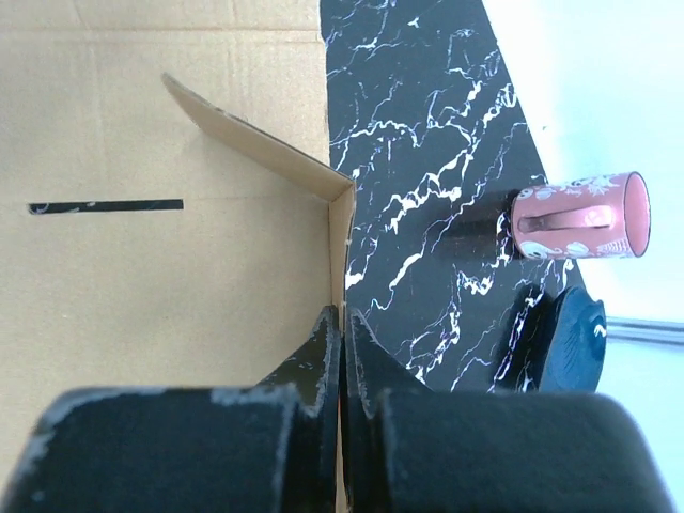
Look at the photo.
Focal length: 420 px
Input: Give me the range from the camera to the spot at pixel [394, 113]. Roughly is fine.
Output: 0.35 m
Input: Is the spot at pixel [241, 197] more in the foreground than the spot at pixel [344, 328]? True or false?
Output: false
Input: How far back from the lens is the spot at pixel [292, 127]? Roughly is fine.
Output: 0.18 m
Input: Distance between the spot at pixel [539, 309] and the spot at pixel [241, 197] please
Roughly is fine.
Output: 0.46 m
